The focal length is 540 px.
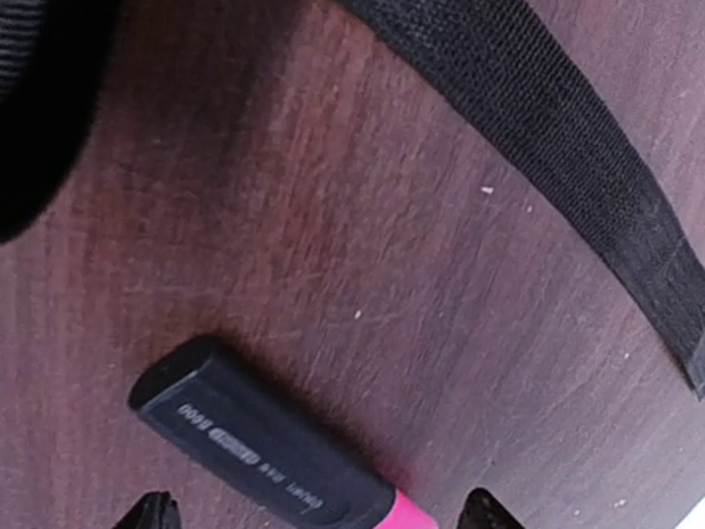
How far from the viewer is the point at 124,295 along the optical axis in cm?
9.9

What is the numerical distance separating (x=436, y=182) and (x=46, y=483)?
0.407 ft

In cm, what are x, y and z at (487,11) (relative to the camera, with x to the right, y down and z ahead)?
(2.5, -4.5, 8.9)

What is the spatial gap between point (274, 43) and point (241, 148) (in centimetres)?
1.9

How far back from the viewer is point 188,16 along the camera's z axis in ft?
0.249

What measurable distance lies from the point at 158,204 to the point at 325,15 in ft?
0.144

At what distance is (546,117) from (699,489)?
13.02 inches

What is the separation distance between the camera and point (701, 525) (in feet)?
1.035

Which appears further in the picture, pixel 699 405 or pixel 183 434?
pixel 699 405

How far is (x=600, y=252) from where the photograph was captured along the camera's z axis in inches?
5.20

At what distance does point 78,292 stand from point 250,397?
4.1 centimetres

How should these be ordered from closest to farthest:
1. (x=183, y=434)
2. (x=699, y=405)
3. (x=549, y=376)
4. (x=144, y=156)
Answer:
(x=144, y=156) < (x=183, y=434) < (x=549, y=376) < (x=699, y=405)

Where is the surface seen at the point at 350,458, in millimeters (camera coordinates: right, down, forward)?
(0, 48, 130)

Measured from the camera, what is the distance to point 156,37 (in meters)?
0.076

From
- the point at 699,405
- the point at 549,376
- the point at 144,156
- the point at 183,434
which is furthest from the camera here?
the point at 699,405

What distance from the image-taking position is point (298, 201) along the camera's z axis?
99 millimetres

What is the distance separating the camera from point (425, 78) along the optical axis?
0.094 metres

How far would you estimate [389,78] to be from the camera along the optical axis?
92 mm

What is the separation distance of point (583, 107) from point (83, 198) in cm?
10.2

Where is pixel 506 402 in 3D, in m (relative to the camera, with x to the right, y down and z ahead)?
(0.046, 0.041, 0.153)

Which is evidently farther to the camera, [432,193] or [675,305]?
[675,305]

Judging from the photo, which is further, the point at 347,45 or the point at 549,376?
the point at 549,376

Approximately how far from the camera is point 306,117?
0.298 feet
